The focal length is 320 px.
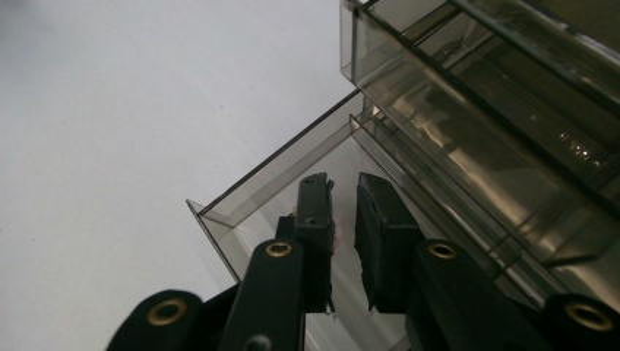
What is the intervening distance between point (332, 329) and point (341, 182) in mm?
70

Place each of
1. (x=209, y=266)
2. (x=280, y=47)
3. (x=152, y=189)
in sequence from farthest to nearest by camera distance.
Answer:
(x=280, y=47) > (x=152, y=189) > (x=209, y=266)

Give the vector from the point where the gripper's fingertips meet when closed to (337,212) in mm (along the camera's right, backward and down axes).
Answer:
(5, -48, 12)

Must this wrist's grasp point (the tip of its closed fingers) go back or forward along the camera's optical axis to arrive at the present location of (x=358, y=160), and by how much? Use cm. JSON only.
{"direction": "forward", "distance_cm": 5.7}

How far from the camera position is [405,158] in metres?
0.140

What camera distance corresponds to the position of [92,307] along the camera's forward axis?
0.516ft

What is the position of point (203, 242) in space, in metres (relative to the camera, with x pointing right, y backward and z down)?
(-0.054, -0.163, 0.034)

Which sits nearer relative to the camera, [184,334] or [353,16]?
[184,334]

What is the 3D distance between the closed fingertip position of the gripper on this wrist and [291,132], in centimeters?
7.8

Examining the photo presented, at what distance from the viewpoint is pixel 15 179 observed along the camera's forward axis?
19.2cm

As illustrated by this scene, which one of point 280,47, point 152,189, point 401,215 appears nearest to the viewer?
point 401,215

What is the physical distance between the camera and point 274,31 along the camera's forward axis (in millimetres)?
211

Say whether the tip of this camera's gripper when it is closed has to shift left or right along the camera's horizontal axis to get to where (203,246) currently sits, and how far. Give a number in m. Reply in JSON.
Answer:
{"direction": "left", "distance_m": 0.063}

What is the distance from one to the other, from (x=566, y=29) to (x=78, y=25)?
11.67 inches

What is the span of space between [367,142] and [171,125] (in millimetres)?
118

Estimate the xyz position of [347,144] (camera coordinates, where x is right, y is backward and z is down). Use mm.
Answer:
(21, -174, -17)

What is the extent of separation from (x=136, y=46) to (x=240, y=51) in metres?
0.078

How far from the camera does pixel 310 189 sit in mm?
94

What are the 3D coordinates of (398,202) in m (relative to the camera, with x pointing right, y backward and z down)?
(0.023, -0.082, 0.007)

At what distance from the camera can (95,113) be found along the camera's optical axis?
0.203 metres

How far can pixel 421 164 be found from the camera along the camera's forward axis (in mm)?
132

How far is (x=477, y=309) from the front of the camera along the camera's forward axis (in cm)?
5.1

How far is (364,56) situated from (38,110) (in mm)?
232

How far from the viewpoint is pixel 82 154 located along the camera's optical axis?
0.193 metres

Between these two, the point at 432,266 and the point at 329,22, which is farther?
the point at 329,22

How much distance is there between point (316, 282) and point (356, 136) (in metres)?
0.106

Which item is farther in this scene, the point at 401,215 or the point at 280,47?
the point at 280,47
